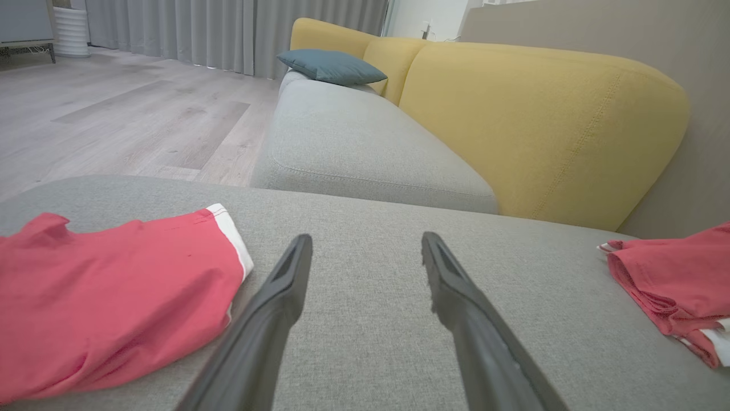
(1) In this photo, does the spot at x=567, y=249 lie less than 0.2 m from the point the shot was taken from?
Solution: nope
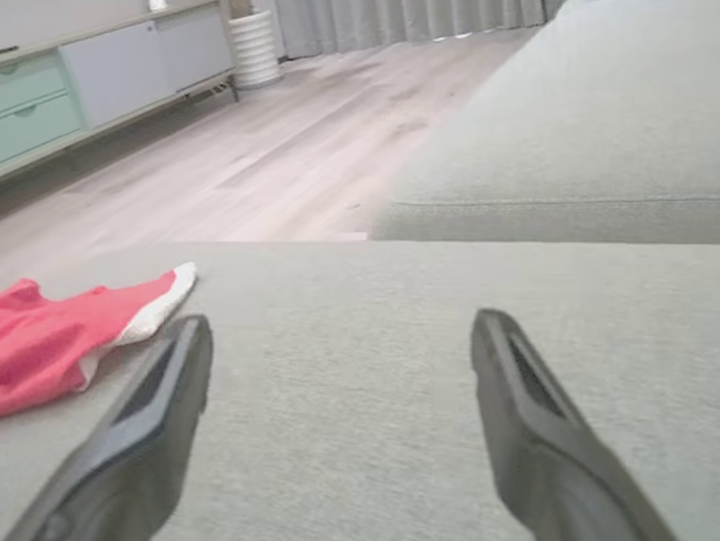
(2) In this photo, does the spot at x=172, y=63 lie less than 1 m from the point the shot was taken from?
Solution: nope
